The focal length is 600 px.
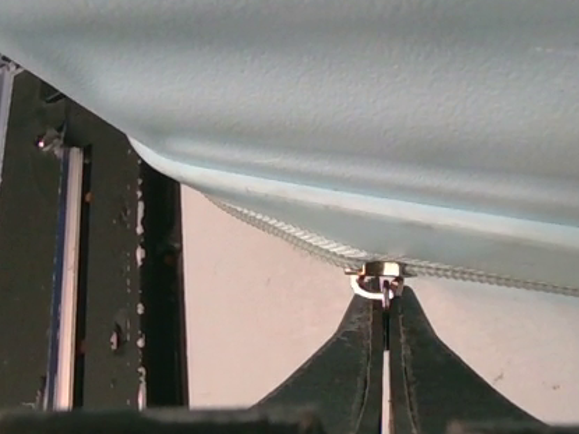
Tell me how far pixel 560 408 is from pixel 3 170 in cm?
38.1

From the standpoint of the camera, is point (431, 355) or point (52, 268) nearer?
point (431, 355)

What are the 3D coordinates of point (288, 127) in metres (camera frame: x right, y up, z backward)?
(0.000, 0.013, -0.091)

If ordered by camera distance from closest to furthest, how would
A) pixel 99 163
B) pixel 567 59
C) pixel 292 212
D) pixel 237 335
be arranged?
pixel 567 59
pixel 292 212
pixel 237 335
pixel 99 163

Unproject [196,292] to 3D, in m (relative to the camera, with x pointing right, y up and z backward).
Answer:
(-0.045, -0.038, -0.312)

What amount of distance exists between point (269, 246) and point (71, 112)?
7.83 inches

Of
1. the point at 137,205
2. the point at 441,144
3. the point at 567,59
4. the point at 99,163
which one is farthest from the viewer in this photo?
the point at 99,163

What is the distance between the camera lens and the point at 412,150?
3.18 inches

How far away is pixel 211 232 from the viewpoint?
0.321 meters

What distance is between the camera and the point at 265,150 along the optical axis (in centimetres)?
10.3

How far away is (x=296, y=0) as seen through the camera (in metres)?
0.062

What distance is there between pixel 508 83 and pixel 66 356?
0.329 m

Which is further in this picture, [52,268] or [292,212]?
[52,268]

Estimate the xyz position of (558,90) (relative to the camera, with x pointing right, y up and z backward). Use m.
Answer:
(0.027, 0.013, -0.057)

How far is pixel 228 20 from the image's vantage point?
0.071 meters

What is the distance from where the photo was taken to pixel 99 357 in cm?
33.1

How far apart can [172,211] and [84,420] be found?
314mm

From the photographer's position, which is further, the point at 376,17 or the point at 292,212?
the point at 292,212

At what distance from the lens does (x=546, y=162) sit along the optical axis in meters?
0.070

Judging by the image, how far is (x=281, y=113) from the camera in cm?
8.8

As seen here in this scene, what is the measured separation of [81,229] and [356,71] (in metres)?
0.335

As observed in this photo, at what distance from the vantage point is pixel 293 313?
27.5 centimetres

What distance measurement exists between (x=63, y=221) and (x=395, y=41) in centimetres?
35.5
